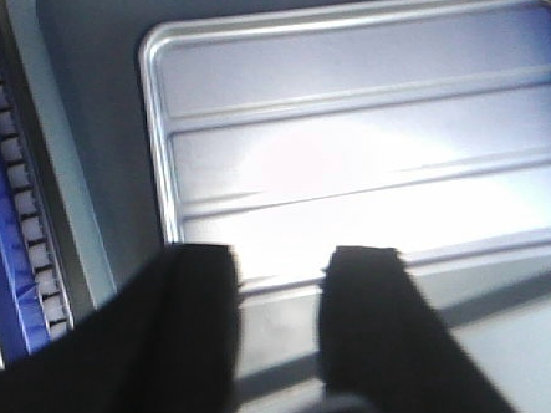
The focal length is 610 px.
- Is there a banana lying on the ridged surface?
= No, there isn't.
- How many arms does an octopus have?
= Eight
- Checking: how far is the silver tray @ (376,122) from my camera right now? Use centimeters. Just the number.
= 32.3
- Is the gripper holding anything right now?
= No, its dark fingers are apart with nothing visible between them.
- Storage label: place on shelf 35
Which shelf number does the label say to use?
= Shelf 35
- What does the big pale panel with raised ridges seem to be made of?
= Shiny metal or smooth plastic
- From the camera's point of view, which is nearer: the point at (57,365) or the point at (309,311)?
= point at (57,365)
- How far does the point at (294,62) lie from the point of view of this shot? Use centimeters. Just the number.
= 31.7
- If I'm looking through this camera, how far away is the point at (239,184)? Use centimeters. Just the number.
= 30.5
